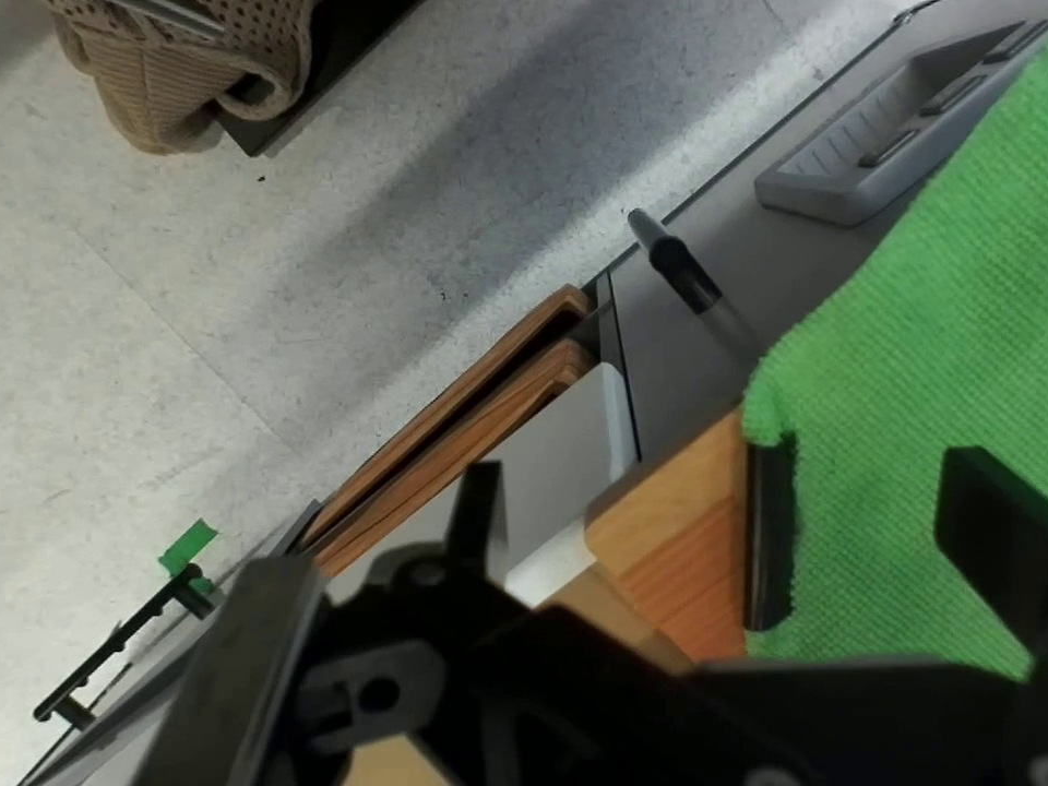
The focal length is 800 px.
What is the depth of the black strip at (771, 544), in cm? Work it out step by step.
Real span ≈ 4.7 cm
Opposite edges: (770, 629), (773, 447)
Span in the image = sqrt((773 - 770)^2 + (629 - 447)^2) = 182 px
Distance = focal length * real span / span in the image = 800 * 4.7 / 182 = 20.7 cm
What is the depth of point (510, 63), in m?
0.716
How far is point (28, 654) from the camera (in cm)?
90.8
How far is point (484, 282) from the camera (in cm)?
77.3
